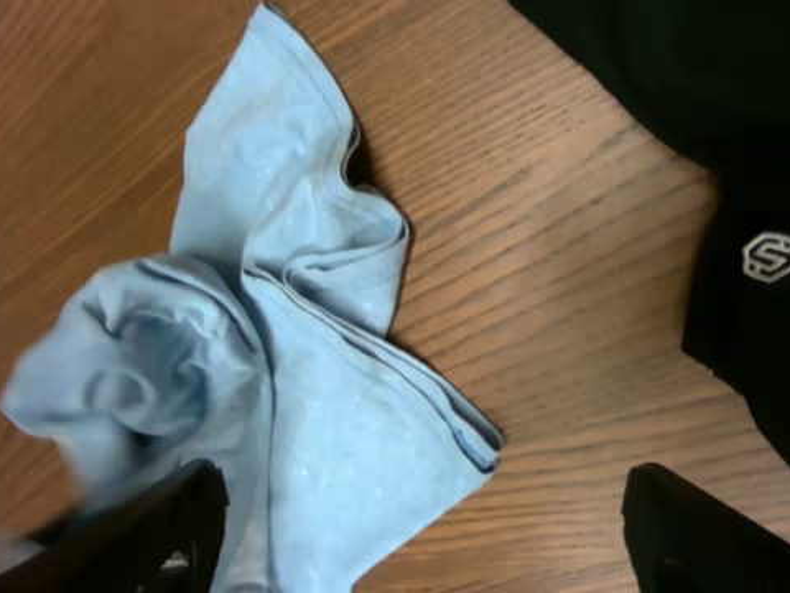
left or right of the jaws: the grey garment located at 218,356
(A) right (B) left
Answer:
B
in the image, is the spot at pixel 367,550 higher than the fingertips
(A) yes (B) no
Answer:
B
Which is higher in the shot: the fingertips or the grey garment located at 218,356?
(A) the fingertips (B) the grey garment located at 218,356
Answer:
B
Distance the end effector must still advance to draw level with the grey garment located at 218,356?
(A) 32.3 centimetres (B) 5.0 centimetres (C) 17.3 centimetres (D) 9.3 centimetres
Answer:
C
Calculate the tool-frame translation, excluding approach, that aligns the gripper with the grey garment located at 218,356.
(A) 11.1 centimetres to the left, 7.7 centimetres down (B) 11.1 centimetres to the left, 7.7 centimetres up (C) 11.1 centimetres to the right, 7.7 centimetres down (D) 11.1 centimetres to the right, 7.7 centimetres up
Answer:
A
